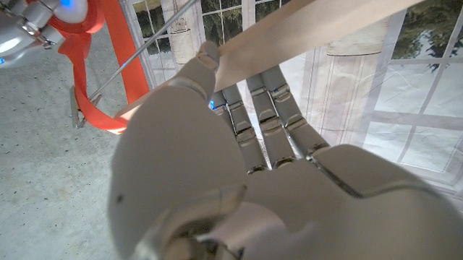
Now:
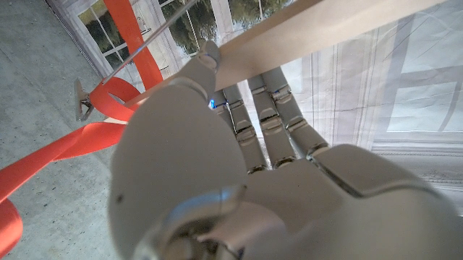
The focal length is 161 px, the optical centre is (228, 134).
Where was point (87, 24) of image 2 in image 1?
[138, 13]
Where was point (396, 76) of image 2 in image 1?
[370, 111]
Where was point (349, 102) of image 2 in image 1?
[334, 124]
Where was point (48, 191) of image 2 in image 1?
[72, 139]
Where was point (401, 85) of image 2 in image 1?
[372, 119]
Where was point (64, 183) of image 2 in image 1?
[84, 137]
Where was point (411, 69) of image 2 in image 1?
[381, 109]
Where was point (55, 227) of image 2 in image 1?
[69, 171]
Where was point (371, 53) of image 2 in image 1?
[354, 89]
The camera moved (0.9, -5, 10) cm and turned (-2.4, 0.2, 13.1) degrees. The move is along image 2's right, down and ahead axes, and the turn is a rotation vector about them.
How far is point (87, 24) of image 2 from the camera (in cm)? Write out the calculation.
Match in image 1: (138, 13)
Lens distortion: small, but non-square pixels can throw off triangulation
Estimated depth ≈ 57.9 cm
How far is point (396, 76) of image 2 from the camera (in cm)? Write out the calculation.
Match in image 1: (370, 111)
Lens distortion: small, but non-square pixels can throw off triangulation
Estimated depth ≈ 34.2 cm
